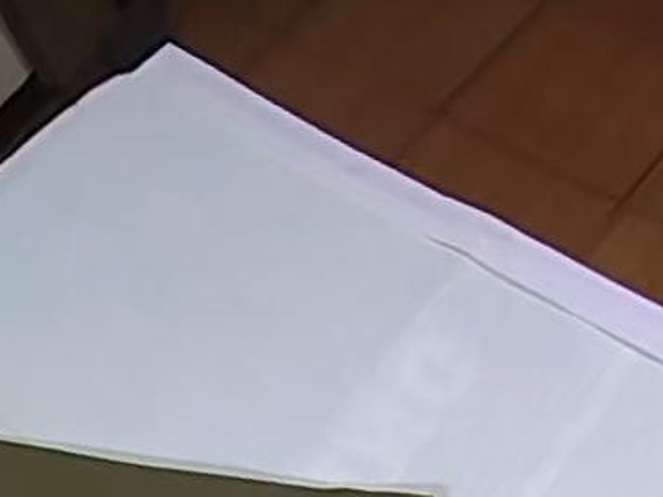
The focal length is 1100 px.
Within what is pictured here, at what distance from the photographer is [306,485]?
0.531m

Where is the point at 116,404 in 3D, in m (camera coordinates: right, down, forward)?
(-0.112, 0.082, 0.569)

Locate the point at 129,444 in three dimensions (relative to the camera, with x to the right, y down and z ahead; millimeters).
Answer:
(-103, 101, 555)

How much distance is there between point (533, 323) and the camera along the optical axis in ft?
1.884

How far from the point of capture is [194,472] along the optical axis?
1.753 feet

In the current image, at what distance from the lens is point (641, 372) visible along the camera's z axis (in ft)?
1.822

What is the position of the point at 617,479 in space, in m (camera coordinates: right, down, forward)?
(0.138, 0.112, 0.529)

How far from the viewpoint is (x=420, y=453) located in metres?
0.543

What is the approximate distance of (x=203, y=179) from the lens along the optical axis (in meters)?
0.659

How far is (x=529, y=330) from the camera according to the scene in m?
0.572

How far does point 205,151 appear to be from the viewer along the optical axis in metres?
0.668

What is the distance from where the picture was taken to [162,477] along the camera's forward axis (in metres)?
0.531
